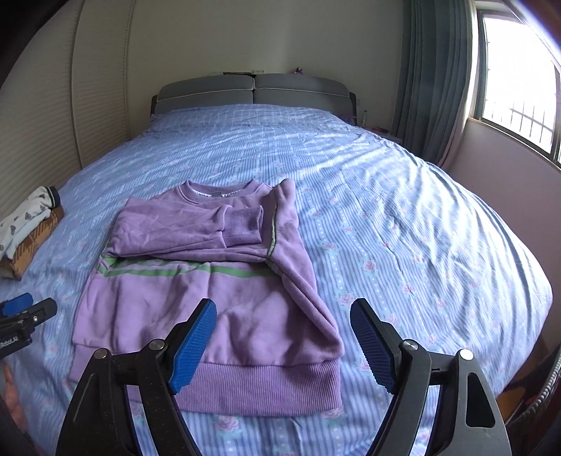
sensor-to-purple sweatshirt near (x=210, y=281) distance ... 251 mm.
the purple sweatshirt near (x=210, y=281) to the grey headboard near (x=252, y=91) straight line ... 1856 mm.
distance pixel (x=402, y=275) to pixel (x=270, y=100) ... 1776 mm.
range to the grey headboard near (x=252, y=91) ... 1527 mm.
pixel (x=270, y=100) z distance from camera ... 1533 mm.
lens-to-pixel (x=284, y=303) distance ... 235 mm.
measured distance pixel (x=284, y=303) to pixel (x=182, y=160) ... 544 mm.
pixel (x=328, y=256) distance from lens ... 298 mm.
